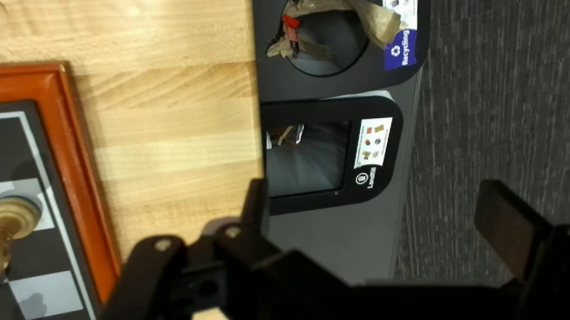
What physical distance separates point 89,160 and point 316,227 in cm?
143.2

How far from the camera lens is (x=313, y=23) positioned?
2.952 feet

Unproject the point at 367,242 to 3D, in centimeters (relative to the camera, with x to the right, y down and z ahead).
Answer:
(38.4, 38.5, 175.4)

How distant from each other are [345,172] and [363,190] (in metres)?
0.083

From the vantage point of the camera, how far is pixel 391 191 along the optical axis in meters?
1.655

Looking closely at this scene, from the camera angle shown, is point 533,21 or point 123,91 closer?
point 123,91

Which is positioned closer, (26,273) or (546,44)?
(26,273)

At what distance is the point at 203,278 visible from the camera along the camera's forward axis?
0.112m

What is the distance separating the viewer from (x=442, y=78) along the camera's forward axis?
4.876ft

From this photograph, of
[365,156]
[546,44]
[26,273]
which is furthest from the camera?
[546,44]

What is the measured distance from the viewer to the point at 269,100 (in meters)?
0.790

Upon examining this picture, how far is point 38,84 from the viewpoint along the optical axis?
23.3 cm

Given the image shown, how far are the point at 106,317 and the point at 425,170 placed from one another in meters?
1.735

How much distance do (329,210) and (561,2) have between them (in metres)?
1.242

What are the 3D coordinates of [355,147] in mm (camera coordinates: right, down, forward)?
(167, -29, 886)

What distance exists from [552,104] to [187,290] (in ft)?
6.603

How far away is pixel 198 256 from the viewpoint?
113 mm

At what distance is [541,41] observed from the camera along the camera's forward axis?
150.4 centimetres

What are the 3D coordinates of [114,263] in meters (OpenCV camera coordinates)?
(-0.132, 0.080, 0.305)

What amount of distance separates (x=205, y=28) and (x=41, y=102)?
0.109 meters

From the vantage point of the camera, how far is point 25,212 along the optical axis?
0.254 metres

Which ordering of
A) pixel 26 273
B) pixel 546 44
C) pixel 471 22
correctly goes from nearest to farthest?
pixel 26 273
pixel 471 22
pixel 546 44
